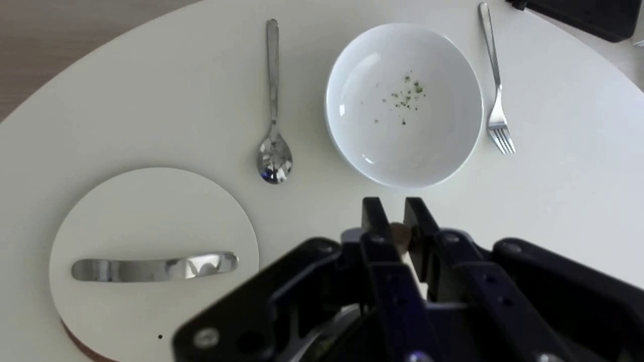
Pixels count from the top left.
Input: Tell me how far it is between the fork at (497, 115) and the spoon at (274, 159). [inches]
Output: 11.4 inches or so.
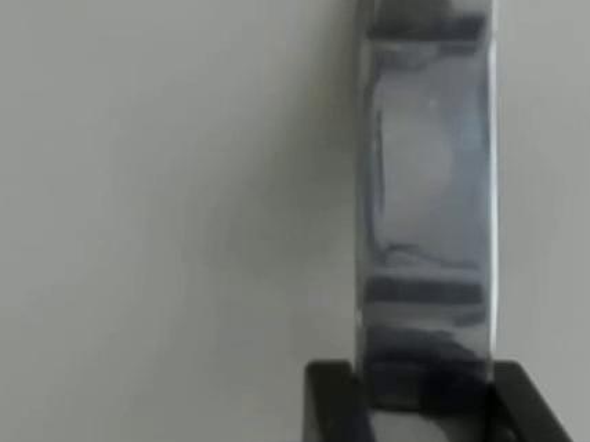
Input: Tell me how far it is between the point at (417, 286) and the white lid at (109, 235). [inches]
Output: 2.3 inches or so.
